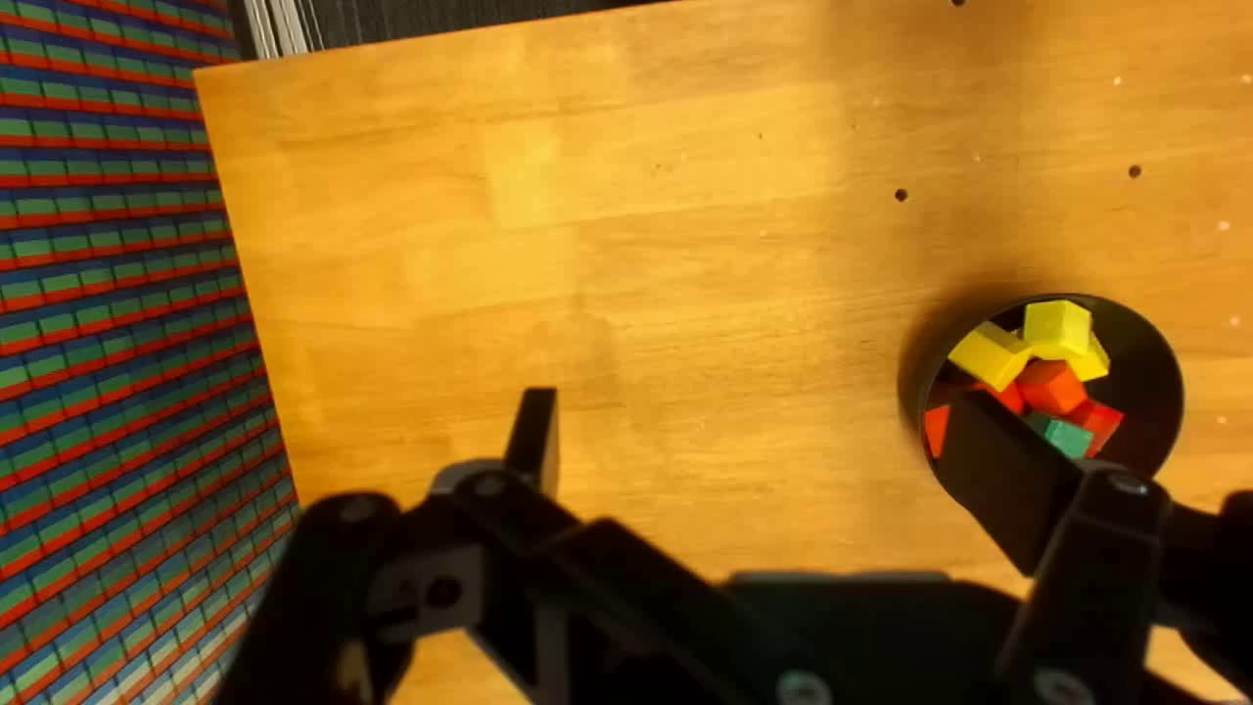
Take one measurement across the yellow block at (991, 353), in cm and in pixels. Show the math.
Real span: about 4.0 cm
Opposite edges: (976, 377), (1005, 331)
Span in pixels = sqrt((1005 - 976)^2 + (377 - 331)^2) = 54 px
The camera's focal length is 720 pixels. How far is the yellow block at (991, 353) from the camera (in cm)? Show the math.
Depth = focal length * real span / span in pixels = 720 * 4.0 / 54 = 53.3 cm
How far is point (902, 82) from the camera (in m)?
0.506
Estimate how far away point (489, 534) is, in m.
0.104
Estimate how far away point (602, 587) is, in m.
0.085
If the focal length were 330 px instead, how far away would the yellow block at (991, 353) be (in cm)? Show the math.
Depth = focal length * real span / span in pixels = 330 * 4.0 / 54 = 24.4 cm
